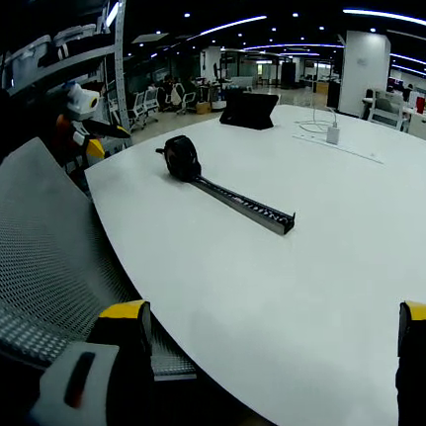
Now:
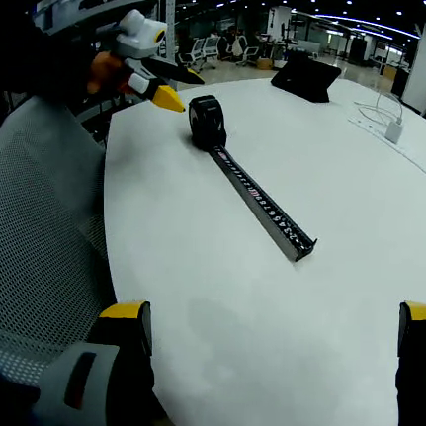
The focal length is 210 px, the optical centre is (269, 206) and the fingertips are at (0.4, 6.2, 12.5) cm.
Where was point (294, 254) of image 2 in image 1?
[282, 230]
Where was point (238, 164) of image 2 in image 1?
[217, 184]
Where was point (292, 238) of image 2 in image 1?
[276, 219]
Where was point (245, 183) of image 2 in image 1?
[227, 195]
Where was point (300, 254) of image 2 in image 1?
[286, 228]
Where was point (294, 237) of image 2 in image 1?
[277, 218]
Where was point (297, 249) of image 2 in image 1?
[283, 225]
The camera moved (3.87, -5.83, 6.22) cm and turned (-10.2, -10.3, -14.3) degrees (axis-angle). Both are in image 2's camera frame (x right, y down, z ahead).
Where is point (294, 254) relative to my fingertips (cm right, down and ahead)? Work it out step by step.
Same point in image 1: (282, 230)
Lens distortion: small
Corrected for the turn = (282, 230) rotated by (10.2, 10.3, 14.3) degrees = (318, 200)
Disparity in y = 200 - 254 = -54 px
Pixels from centre = 200 - 206 = -6 px
Depth = (focal length · move down - pixels from centre · move ahead) / disparity = (210 · (-5.83) - (-6) · 6.22) / (-54) = (-1224.3 - (-37.32)) / (-54) = -1186.98 / (-54) = 22.0 cm
Right of the camera = (x - centre x) · depth / focal length = (294 - 269) · 22.0 / 210 = 2.6 cm
Down from the camera = (y - centre y) · depth / focal length = (254 - 206) · 22.0 / 210 = 5.0 cm
Offset = (right, down, depth) - fingertips = (2.6, 5.0, 22.0) - (0.4, 6.2, 12.5) = (2.2, -1.2, 9.5) cm
Between the fingers? no
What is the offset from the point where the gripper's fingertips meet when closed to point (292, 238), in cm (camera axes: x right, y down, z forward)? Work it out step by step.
Same point in image 1: (276, 219)
Lens distortion: small
Corrected for the turn = (276, 219) rotated by (10.2, 10.3, 14.3) degrees = (315, 188)
Disparity in y = 188 - 238 = -50 px
Pixels from centre = 188 - 206 = -18 px
Depth = (focal length · move down - pixels from centre · move ahead) / disparity = (210 · (-5.83) - (-18) · 6.22) / (-50) = (-1224.3 - (-111.96)) / (-50) = -1112.34 / (-50) = 22.2 cm
Right of the camera = (x - centre x) · depth / focal length = (292 - 269) · 22.2 / 210 = 2.4 cm
Down from the camera = (y - centre y) · depth / focal length = (238 - 206) · 22.2 / 210 = 3.4 cm
Offset = (right, down, depth) - fingertips = (2.4, 3.4, 22.2) - (0.4, 6.2, 12.5) = (2.0, -2.8, 9.7) cm
Between the fingers? no
